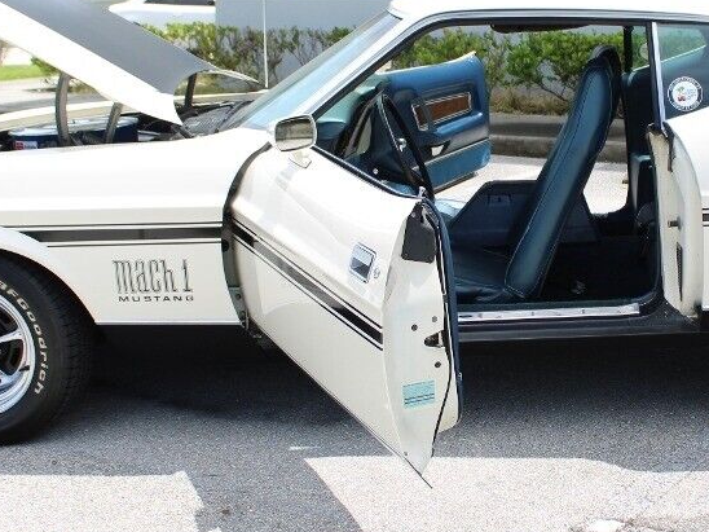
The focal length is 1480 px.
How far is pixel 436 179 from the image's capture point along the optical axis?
606 cm

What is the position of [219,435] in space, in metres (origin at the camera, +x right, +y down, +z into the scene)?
(-0.48, 0.61, 5.42)

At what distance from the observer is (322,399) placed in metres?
5.78

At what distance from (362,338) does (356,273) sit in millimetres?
187

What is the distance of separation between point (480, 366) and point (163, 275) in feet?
5.15

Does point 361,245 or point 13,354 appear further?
point 13,354

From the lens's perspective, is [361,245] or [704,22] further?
[704,22]

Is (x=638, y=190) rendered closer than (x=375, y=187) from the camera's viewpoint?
No

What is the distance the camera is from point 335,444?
207 inches

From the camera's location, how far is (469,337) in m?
5.08

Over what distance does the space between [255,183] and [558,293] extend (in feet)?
4.54

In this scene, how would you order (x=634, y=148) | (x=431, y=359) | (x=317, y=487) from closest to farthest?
(x=431, y=359)
(x=317, y=487)
(x=634, y=148)

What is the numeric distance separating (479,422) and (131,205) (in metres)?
1.47

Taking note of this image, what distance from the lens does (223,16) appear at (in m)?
17.2

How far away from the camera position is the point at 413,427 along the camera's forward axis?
3924mm

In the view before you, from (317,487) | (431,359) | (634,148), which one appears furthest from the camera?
(634,148)

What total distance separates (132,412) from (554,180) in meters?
1.83

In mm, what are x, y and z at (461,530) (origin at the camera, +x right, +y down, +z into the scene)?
(321, 792, 4443)

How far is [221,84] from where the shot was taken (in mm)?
8130

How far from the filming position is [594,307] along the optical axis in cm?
510

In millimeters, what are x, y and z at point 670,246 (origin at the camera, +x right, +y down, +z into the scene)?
(1089, -66, 5017)

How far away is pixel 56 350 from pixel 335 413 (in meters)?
1.07

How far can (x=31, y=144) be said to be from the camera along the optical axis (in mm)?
5961
